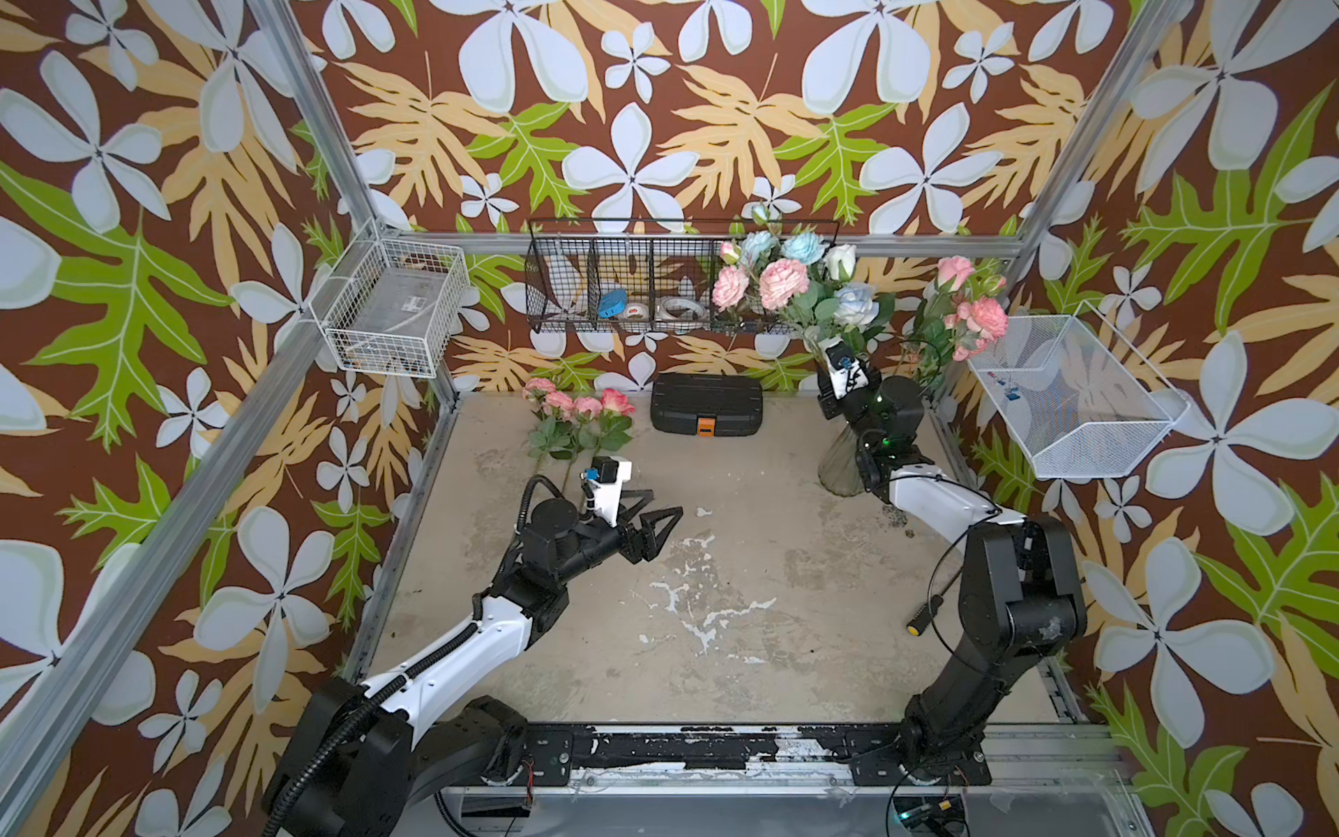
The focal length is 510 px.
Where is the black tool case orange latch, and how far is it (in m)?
(706, 405), 1.150 m
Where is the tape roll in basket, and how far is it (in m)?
(678, 306), 1.001 m
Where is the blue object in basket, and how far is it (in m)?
(613, 302), 0.977 m
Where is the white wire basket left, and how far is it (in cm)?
(391, 308), 86.5 cm
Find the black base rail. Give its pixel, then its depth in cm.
(544, 755), 75.4 cm
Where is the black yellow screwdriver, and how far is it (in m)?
(915, 626), 0.859 m
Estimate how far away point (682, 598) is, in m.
0.914
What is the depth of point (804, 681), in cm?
83.3
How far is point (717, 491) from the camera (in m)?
1.065
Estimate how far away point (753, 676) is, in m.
0.837
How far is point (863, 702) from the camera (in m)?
0.813
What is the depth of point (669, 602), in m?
0.910
